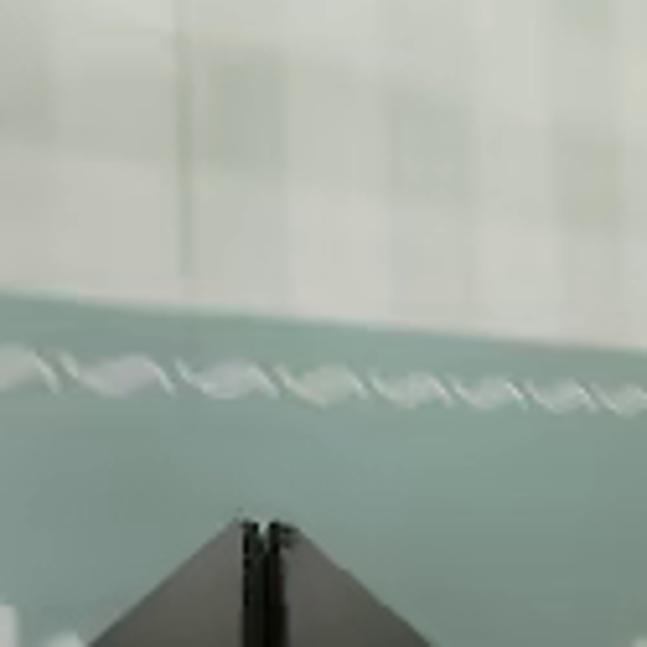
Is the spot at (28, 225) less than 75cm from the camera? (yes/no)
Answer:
yes
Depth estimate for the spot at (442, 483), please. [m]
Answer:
0.389m
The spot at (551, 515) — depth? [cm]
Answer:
41.5cm
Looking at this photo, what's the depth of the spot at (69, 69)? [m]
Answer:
0.329m
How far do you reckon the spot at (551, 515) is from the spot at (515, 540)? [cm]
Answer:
1.9cm
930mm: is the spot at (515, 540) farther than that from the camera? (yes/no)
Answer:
no
